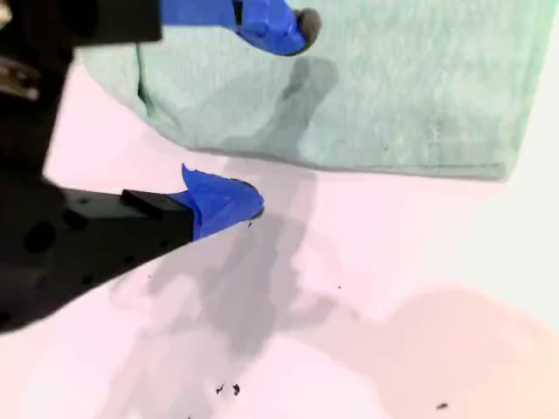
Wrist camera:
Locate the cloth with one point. x=393, y=87
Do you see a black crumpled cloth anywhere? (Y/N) N.
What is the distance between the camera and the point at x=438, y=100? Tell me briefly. 0.127 m, roughly.
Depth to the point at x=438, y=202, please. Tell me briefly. 0.127 m, roughly.
